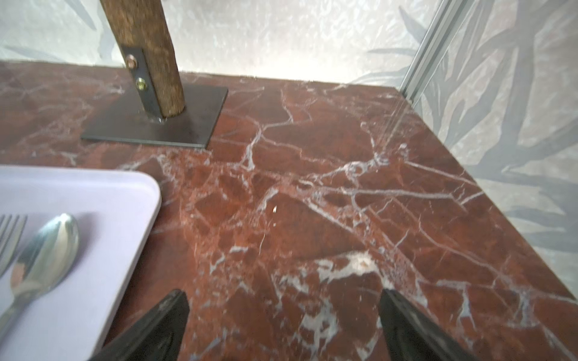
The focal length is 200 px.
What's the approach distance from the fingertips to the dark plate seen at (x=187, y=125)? About 20.5 centimetres
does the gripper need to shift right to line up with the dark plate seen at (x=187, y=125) No
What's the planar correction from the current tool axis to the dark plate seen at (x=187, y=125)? 12.9 centimetres to the left, 3.0 centimetres up
